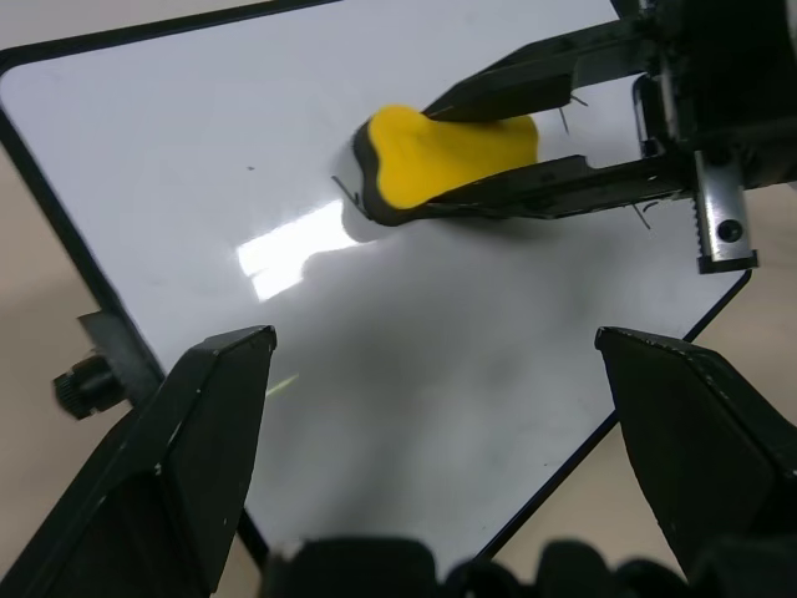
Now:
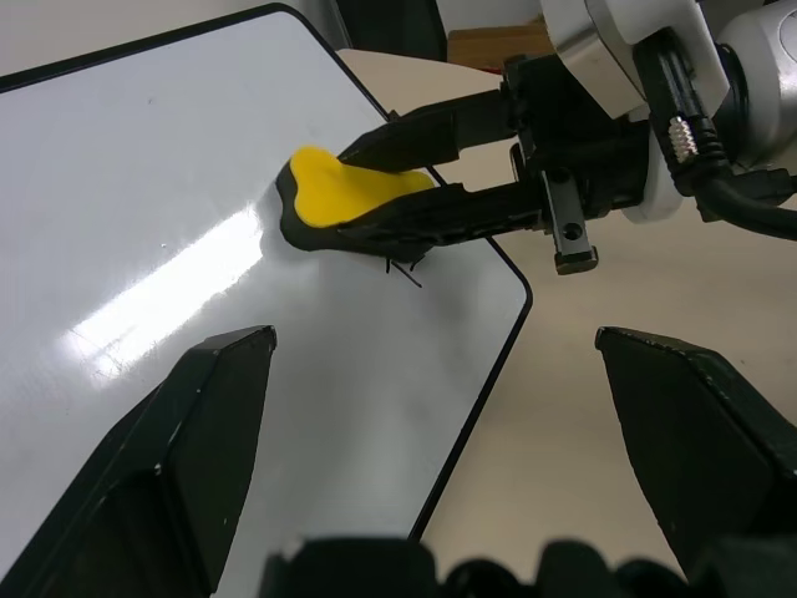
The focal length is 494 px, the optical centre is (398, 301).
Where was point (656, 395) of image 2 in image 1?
on the gripper
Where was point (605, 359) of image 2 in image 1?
on the gripper
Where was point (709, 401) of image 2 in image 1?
on the gripper
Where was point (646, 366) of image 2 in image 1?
on the gripper
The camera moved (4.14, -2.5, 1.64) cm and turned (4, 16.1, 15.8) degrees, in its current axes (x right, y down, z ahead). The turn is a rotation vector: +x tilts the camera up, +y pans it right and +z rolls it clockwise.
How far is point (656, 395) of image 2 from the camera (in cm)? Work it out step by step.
In image 1: it moves with the camera, so can't triangulate
Depth ≈ 8.2 cm
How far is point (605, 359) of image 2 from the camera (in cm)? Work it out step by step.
In image 1: it moves with the camera, so can't triangulate
Depth ≈ 10.4 cm
